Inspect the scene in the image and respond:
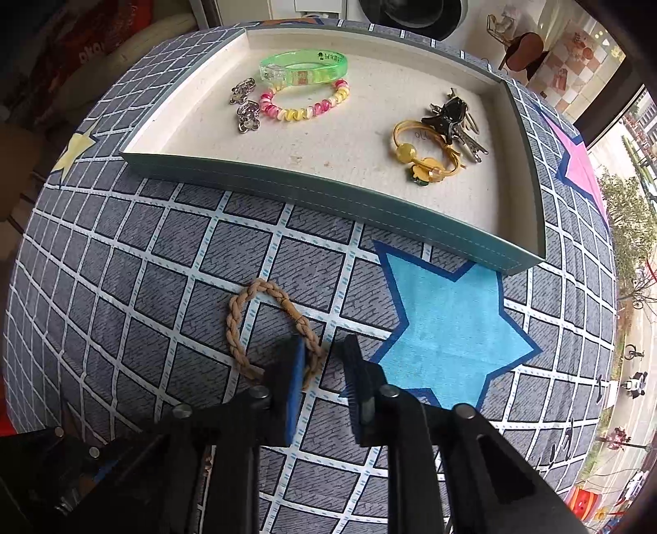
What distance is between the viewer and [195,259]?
13.8 centimetres

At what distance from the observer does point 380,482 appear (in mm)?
108

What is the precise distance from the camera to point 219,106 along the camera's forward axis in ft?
0.544

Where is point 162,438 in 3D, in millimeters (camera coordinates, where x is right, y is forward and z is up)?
(-49, 55, -48)

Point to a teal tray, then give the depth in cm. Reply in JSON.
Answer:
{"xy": [329, 193], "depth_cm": 11.9}

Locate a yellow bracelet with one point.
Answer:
(423,152)

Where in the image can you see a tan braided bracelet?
[234,325]

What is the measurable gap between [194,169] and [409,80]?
0.203 metres

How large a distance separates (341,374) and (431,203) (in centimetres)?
11.2

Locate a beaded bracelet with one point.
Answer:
(305, 112)

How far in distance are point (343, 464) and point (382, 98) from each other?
257 millimetres

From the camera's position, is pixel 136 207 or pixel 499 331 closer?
pixel 499 331

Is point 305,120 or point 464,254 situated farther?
point 305,120

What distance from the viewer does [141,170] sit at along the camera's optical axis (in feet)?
0.459

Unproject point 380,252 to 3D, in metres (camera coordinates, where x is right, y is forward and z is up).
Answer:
(0.033, 0.138, 0.016)

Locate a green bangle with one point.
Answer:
(304, 68)

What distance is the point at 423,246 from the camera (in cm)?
13.8

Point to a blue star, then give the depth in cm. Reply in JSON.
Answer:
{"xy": [448, 329], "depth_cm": 12.7}

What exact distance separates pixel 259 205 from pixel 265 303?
0.060m

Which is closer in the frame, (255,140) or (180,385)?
(180,385)

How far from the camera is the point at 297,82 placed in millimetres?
149

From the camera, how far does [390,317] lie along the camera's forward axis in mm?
129

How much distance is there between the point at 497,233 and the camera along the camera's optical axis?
13.7 centimetres
